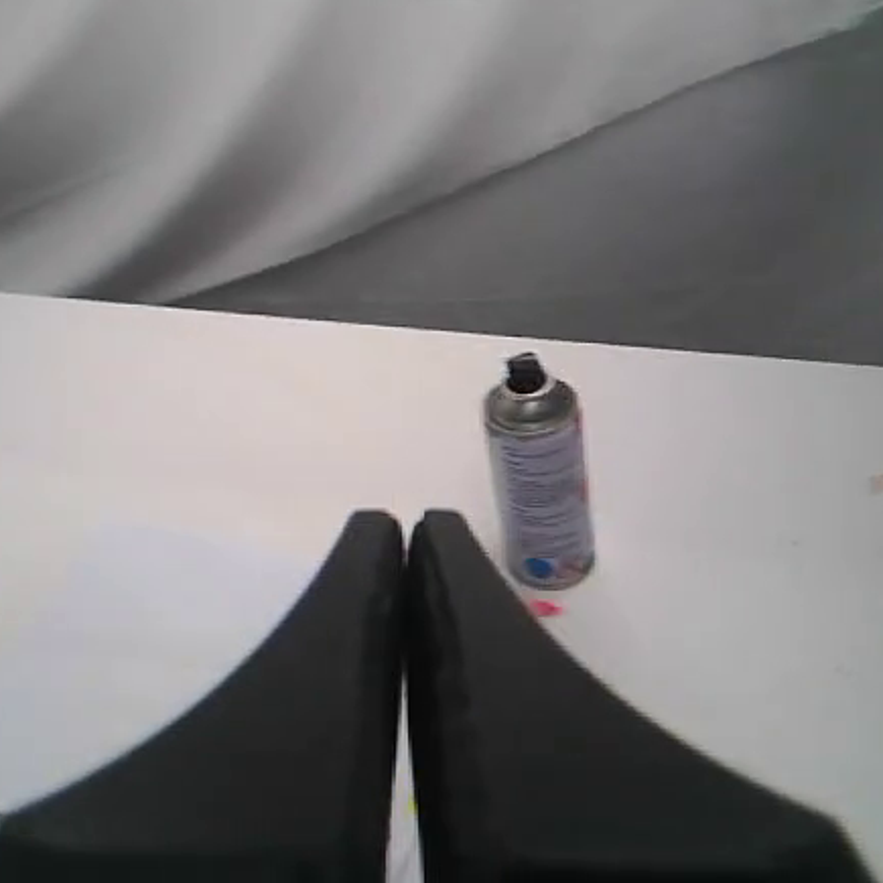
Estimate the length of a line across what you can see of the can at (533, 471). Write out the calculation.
True size ~ 5.6 cm
Endpoints: (493, 478), (586, 464)
Size in pixels = sqrt((586 - 493)**2 + (478 - 464)**2) = 94 px
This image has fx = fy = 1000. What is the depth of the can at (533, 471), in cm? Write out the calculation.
Distance from the camera = focal length * true size / size in pixels = 1000 * 5.6 / 94 = 59.6 cm
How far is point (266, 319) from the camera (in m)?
0.98
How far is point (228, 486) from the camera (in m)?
0.79
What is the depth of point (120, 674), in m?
0.65
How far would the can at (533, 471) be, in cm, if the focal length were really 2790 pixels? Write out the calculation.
Distance from the camera = focal length * true size / size in pixels = 2790 * 5.6 / 94 = 166.2 cm
